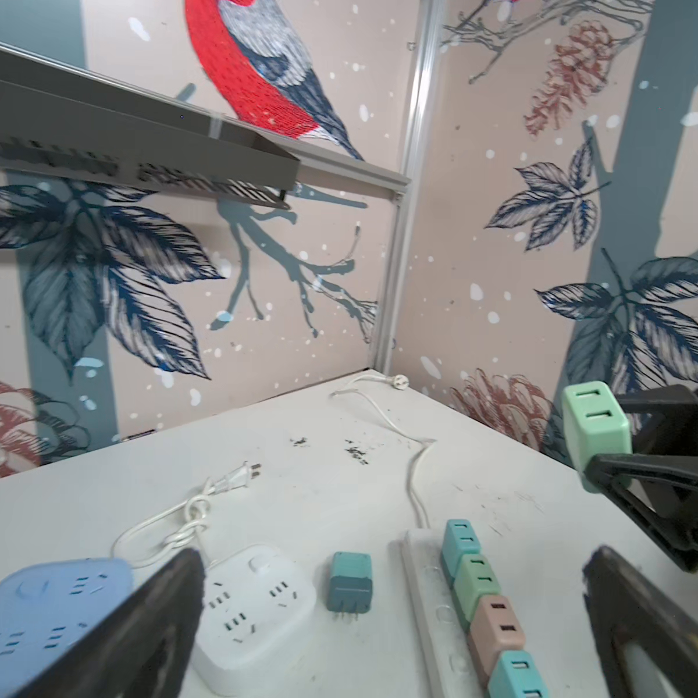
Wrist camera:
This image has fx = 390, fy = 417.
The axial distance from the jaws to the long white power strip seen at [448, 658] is twelve centimetres.
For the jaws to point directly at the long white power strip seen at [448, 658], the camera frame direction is down.
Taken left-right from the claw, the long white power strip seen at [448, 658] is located five centimetres right.
